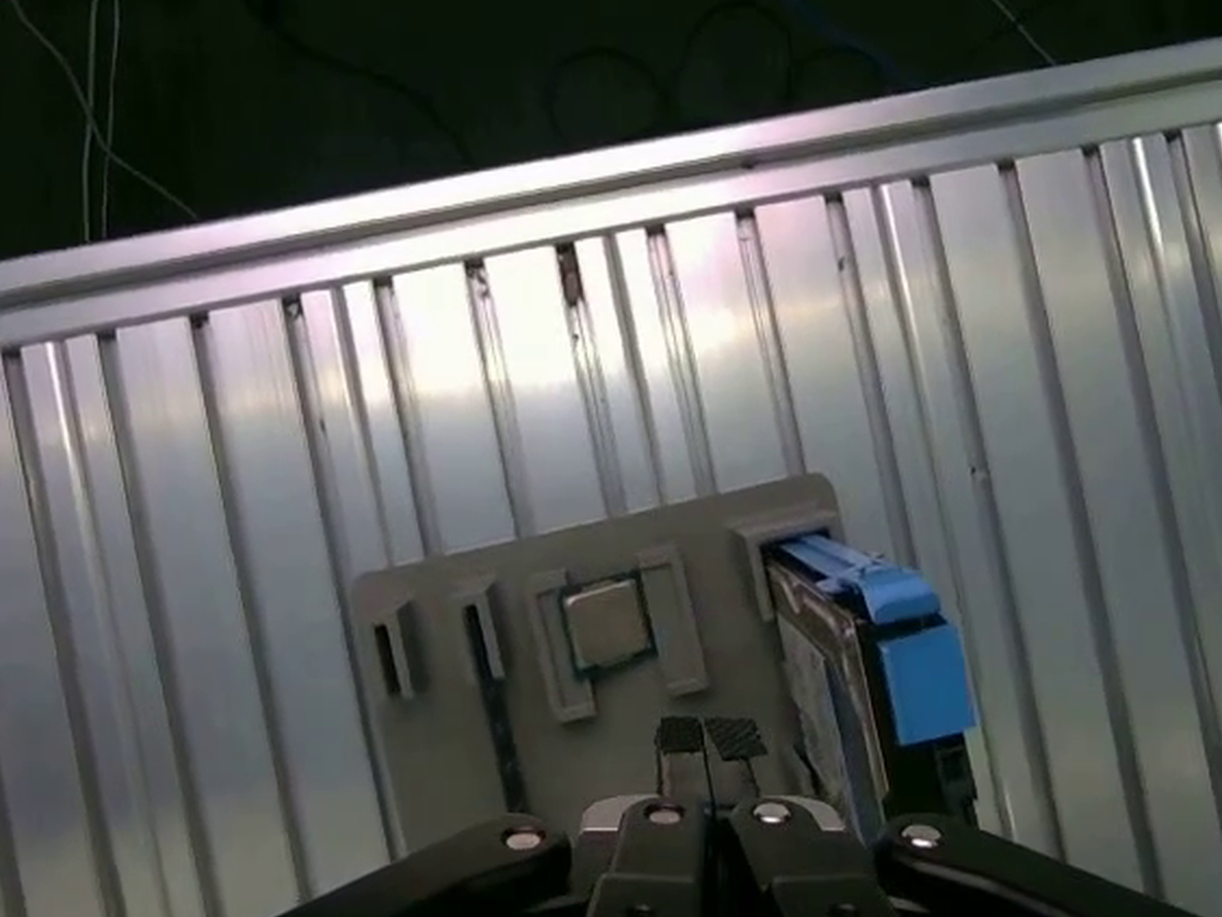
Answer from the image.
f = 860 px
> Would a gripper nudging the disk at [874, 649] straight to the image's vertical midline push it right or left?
left
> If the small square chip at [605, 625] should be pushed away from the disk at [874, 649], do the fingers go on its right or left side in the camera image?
right
